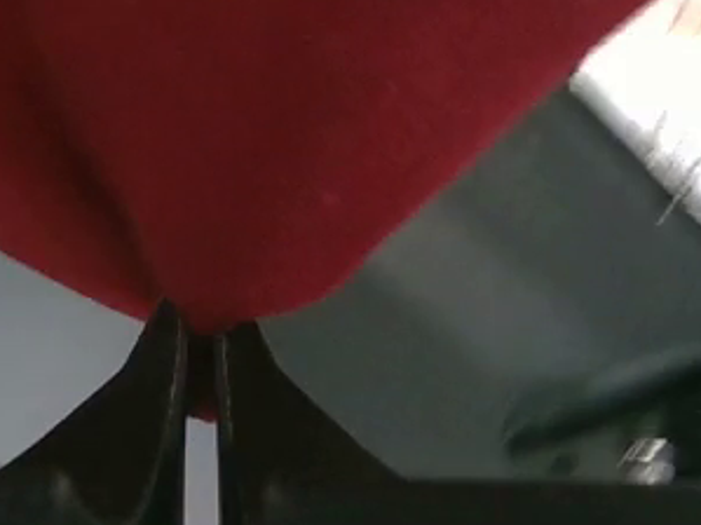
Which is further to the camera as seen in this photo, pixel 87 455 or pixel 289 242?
pixel 289 242

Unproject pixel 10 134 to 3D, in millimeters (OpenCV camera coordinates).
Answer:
(-55, -20, 141)

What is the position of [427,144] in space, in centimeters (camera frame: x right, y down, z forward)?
(1.1, -1.7, 13.6)

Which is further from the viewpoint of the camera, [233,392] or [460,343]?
[460,343]

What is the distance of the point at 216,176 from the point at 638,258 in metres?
0.10

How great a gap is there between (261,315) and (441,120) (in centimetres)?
4.1

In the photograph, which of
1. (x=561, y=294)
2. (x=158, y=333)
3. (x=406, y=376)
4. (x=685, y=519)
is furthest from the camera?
(x=406, y=376)

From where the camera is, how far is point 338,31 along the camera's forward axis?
0.426 ft

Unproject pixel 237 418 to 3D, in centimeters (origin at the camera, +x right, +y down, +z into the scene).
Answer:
(-1.1, 1.6, 9.3)

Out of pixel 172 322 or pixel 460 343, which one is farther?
pixel 460 343

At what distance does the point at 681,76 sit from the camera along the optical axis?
6.74 inches

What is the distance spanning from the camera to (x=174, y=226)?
0.14 metres

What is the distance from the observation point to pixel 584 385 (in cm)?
23.8

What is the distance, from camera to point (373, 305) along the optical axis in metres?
0.23

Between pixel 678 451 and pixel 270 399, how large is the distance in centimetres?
17.5

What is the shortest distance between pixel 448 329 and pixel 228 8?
0.392ft

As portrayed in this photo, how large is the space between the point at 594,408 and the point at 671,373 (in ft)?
0.07

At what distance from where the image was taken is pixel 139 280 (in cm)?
15.2

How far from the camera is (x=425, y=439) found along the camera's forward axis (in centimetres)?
26.5

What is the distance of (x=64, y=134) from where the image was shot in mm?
141

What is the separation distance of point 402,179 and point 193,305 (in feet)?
0.12

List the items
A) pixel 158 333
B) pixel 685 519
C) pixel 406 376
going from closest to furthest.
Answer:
pixel 685 519 → pixel 158 333 → pixel 406 376

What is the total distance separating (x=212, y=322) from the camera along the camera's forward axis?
0.425 ft
